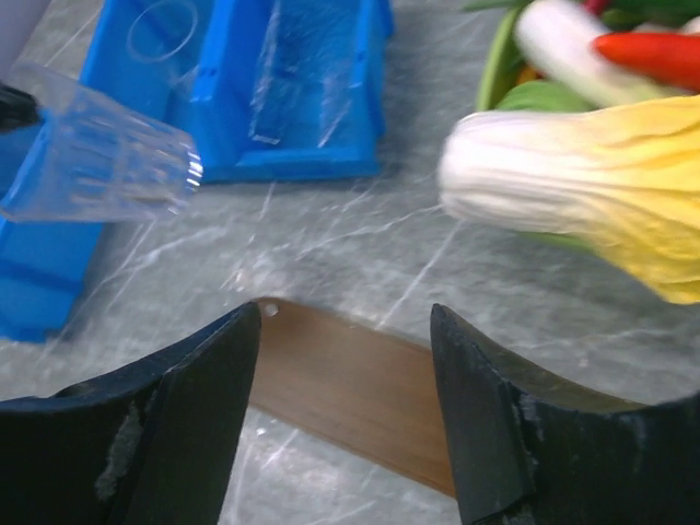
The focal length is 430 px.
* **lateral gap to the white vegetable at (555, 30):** right: 6.4 inches
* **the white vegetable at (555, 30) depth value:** 13.6 inches
